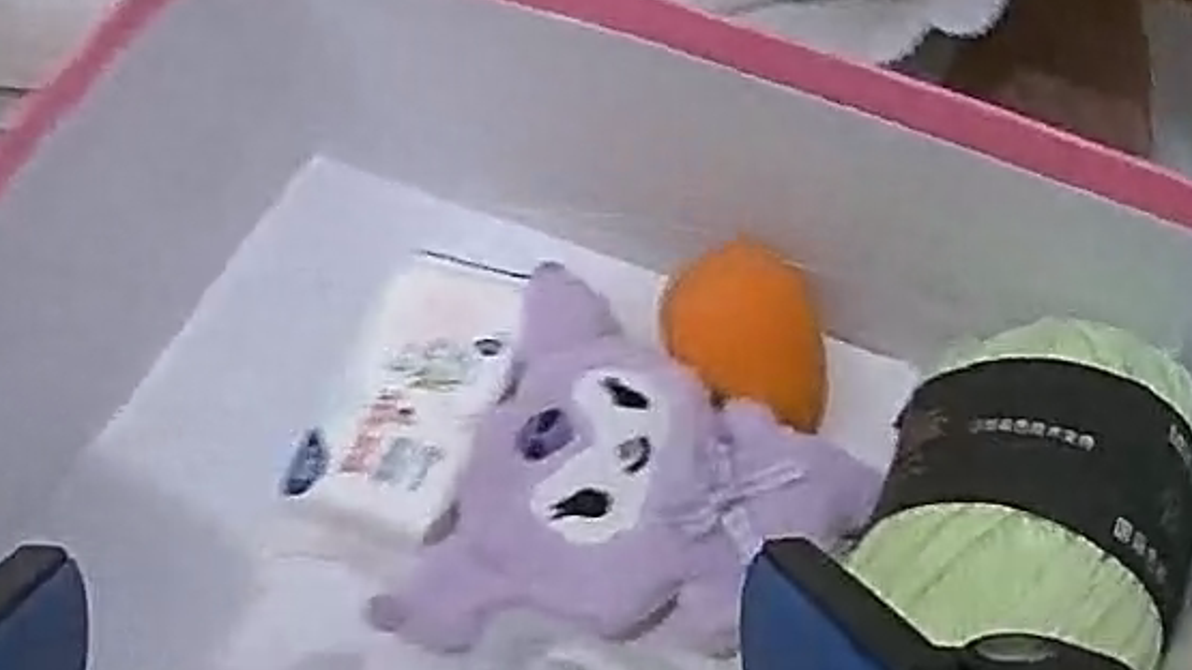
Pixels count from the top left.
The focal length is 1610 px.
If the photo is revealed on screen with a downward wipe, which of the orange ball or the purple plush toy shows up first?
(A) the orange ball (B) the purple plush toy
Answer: A
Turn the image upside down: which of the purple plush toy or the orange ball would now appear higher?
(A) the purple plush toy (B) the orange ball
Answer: A
